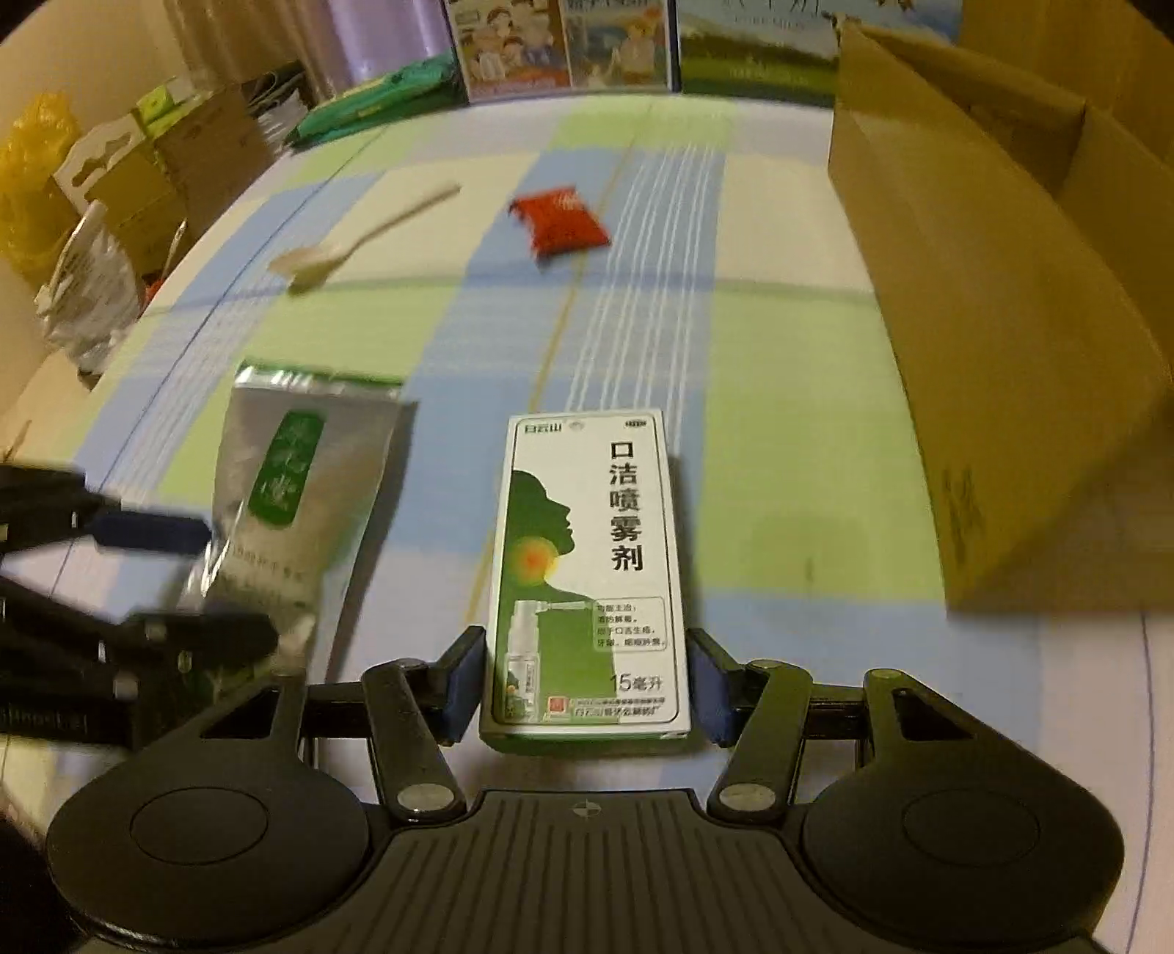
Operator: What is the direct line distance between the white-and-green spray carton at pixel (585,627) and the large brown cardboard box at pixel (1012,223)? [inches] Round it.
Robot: 7 inches.
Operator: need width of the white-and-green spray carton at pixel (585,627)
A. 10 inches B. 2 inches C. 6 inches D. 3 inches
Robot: B
